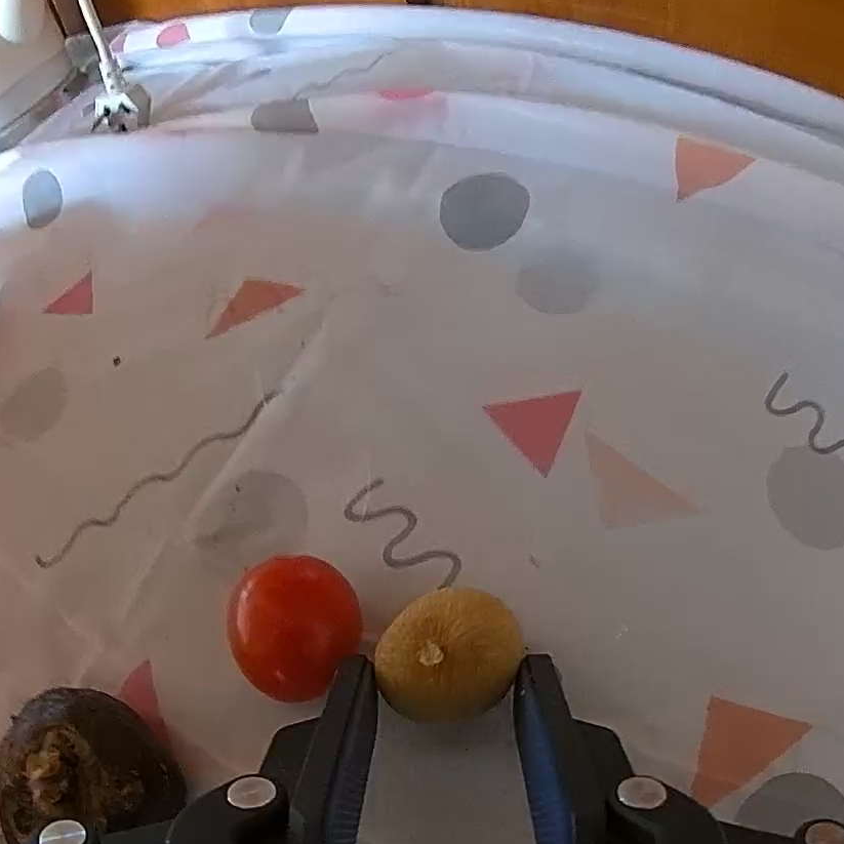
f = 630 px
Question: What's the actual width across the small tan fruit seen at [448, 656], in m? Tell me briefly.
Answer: The small tan fruit seen at [448, 656] measures 0.028 metres across.

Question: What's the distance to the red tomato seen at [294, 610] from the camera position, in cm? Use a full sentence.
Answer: From where the picture was taken, the red tomato seen at [294, 610] is about 12.3 centimetres away.

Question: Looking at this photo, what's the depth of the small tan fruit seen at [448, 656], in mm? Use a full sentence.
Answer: The range from the camera to the small tan fruit seen at [448, 656] is 111 millimetres.

